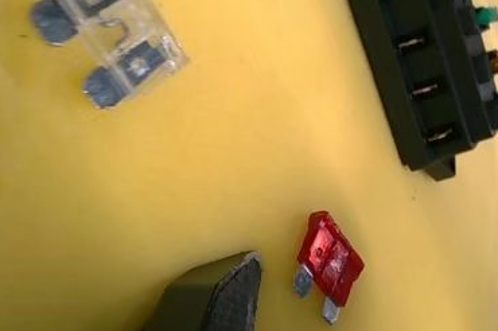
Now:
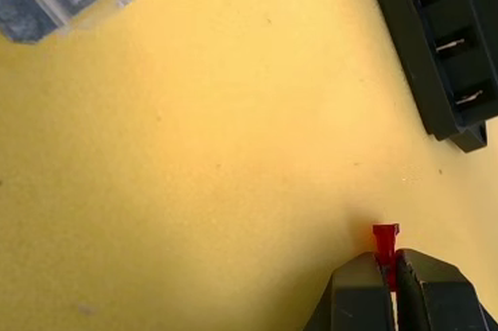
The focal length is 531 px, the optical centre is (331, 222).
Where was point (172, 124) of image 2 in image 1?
[202, 163]
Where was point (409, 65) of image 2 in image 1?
[389, 106]
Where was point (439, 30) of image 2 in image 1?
[416, 76]
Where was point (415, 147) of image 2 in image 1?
[391, 176]
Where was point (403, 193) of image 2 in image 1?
[380, 217]
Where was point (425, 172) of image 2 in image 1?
[400, 199]
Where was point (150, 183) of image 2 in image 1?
[185, 209]
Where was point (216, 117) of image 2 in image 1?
[233, 157]
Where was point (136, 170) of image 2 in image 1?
[176, 199]
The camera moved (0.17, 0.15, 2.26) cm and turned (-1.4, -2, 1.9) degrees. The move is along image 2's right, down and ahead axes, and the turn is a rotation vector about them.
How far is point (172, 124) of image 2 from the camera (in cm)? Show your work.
Same point in image 1: (202, 163)
Lens distortion: small
With the camera's turn undone = (202, 163) rotated by (1.4, 2, -1.9) degrees = (219, 154)
Shift in x = 219 − 172 = 47 px
Pixels from centre = 219 − 331 = -112 px
Depth = (focal length × move right − pixels from centre × move ahead) ÷ shift = (531 × 0.17 − (-112) × 2.26) ÷ 47 = (90.27 − (-253.12)) ÷ 47 = 343.39 ÷ 47 = 7.3 cm
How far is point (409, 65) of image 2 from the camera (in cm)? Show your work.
Same point in image 1: (389, 106)
Lens distortion: small
With the camera's turn undone = (389, 106) rotated by (1.4, 2, -1.9) degrees = (404, 90)
Shift in y = 90 − 65 = 25 px
Pixels from centre = 90 − 222 = -132 px
Depth = (focal length × move down − pixels from centre × move ahead) ÷ shift = (531 × 0.15 − (-132) × 2.26) ÷ 25 = (79.65 − (-298.32)) ÷ 25 = 377.97 ÷ 25 = 15.1 cm
